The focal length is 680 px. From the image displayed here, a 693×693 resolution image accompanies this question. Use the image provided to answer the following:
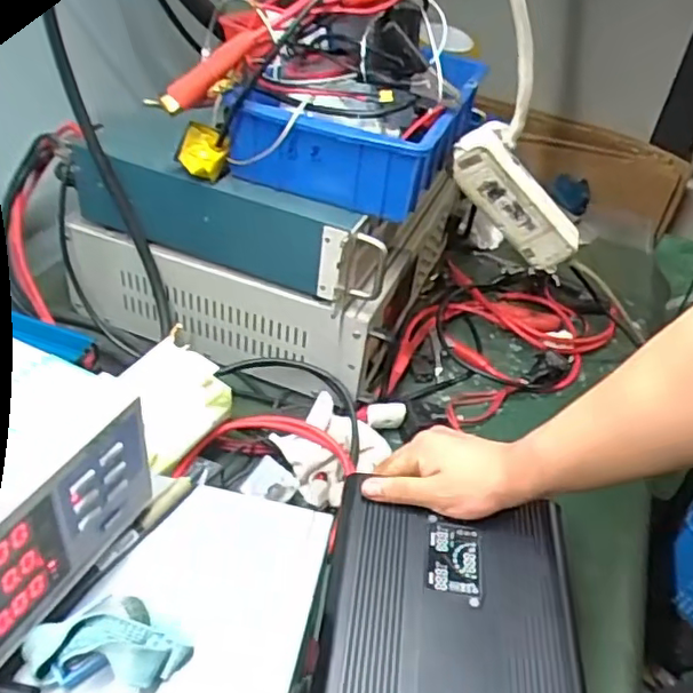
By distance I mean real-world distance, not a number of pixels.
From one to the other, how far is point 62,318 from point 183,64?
504 millimetres

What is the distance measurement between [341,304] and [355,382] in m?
0.11

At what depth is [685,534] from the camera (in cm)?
133.6

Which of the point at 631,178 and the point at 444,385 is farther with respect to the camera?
the point at 631,178

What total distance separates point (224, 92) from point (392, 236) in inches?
10.15

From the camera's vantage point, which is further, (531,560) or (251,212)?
(251,212)

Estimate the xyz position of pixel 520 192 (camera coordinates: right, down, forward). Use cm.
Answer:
(18.7, -16.5, 73.2)

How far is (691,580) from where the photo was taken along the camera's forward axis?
1.37 m

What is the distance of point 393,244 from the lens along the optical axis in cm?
82.9

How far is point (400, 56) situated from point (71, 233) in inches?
17.17

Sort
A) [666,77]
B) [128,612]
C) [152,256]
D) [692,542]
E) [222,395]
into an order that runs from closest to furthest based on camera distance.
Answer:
[128,612] → [222,395] → [152,256] → [692,542] → [666,77]

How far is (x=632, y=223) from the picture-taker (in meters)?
1.38

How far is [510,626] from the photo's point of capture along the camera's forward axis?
1.596ft

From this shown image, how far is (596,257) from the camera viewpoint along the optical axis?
3.829ft

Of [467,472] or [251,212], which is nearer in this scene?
[467,472]

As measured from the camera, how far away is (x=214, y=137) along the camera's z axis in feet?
2.20

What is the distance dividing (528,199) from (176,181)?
374mm

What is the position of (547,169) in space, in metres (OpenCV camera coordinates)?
(0.412, -0.363, 1.403)

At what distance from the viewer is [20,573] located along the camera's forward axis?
1.018 feet

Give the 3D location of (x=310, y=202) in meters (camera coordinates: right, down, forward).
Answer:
(-0.036, -0.145, 0.690)

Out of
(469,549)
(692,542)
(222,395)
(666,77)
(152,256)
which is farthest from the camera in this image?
(666,77)

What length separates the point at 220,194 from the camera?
0.70 meters

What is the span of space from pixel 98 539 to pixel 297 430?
0.35 meters
